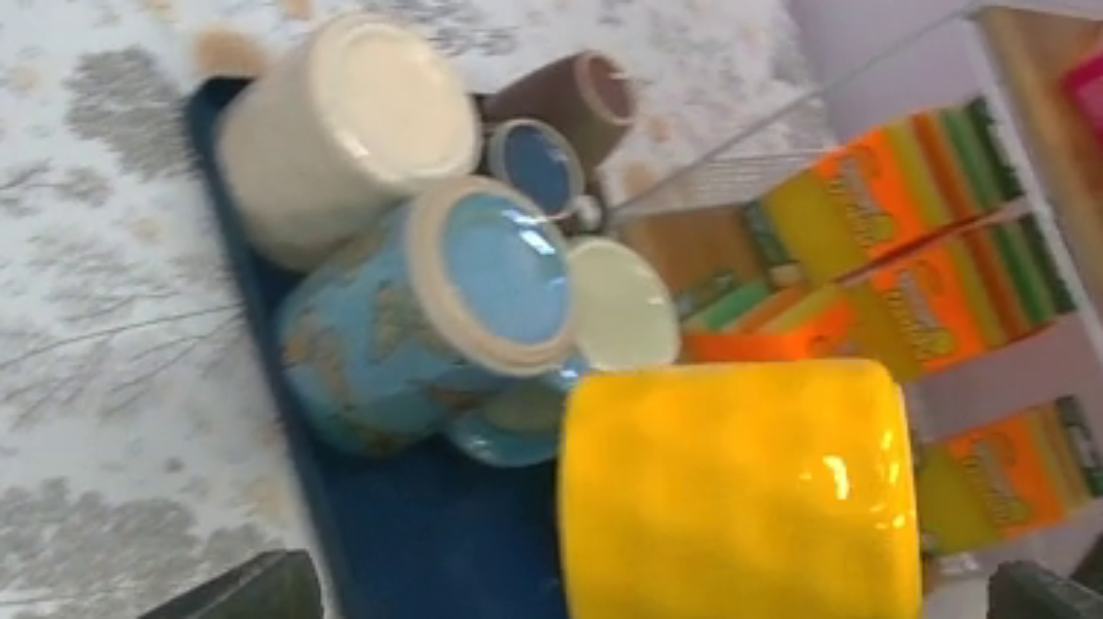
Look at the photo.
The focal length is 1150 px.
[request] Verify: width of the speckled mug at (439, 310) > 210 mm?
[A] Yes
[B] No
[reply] B
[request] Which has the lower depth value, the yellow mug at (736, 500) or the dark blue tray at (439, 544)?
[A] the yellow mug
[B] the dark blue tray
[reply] A
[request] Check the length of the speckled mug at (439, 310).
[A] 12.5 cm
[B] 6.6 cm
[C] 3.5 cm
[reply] A
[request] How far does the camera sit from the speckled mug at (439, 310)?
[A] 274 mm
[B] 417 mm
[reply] B
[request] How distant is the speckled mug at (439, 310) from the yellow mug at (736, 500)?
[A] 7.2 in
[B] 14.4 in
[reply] A
